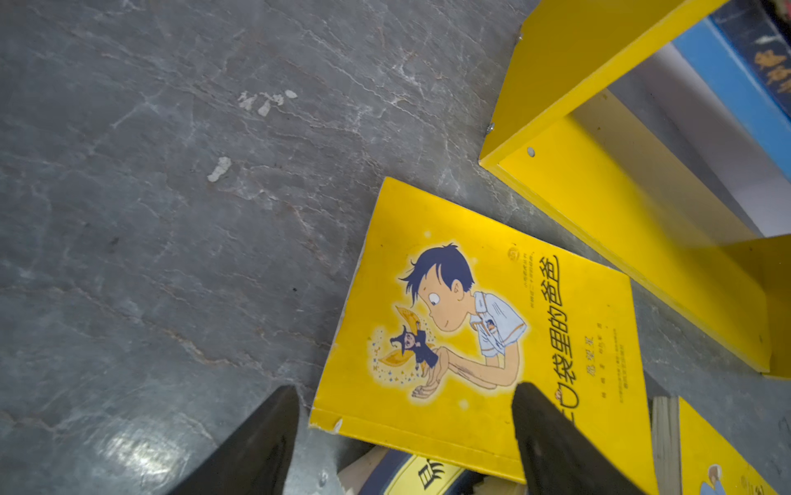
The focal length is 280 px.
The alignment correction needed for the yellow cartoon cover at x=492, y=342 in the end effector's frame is 6 centimetres to the right and 5 centimetres down.
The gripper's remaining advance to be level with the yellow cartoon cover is 7 centimetres.
